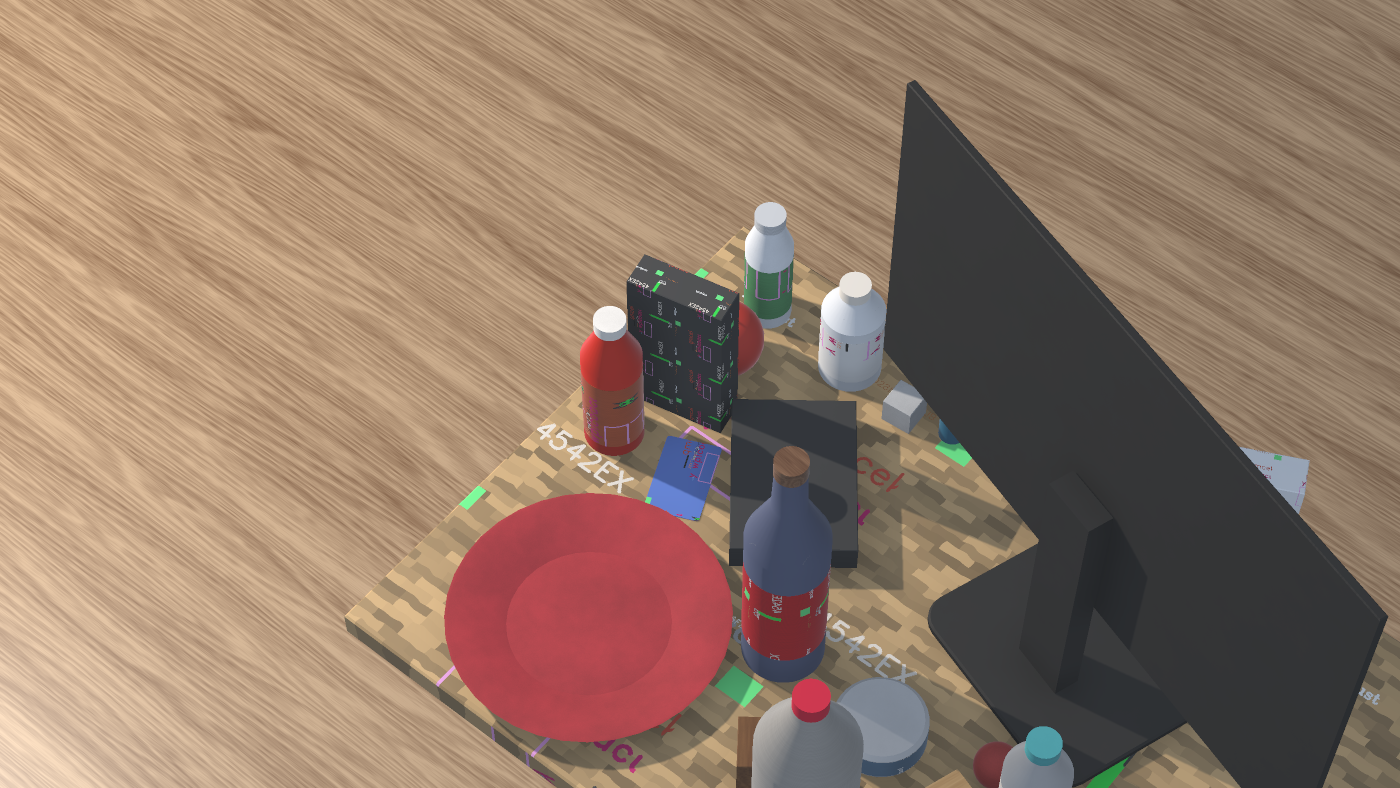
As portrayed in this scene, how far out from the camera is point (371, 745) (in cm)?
330.5

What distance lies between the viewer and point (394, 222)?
12.292 ft

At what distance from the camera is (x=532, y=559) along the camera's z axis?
2636 mm

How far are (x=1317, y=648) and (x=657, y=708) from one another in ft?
2.129

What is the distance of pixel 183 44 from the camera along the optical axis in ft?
12.877

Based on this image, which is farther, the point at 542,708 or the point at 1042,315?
the point at 542,708

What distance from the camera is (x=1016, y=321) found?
7.663 ft

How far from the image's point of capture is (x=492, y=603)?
2.607 metres

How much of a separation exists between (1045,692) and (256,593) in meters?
1.208

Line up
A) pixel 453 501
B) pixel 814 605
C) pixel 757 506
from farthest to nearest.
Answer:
pixel 453 501, pixel 757 506, pixel 814 605

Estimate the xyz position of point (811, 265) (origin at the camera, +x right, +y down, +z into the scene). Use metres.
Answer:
(0.144, -0.166, 3.706)

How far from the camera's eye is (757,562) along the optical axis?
7.949 ft

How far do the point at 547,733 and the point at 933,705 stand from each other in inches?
13.58

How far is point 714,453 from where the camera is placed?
8.893 feet

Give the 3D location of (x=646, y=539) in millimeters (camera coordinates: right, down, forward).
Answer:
(-49, 134, 2643)

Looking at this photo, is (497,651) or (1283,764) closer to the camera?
(1283,764)

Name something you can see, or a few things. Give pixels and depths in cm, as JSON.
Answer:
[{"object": "plate", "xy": [588, 617], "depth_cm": 260.4}, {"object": "bottle", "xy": [612, 385], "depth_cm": 261.5}]

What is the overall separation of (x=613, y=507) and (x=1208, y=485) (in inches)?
26.66
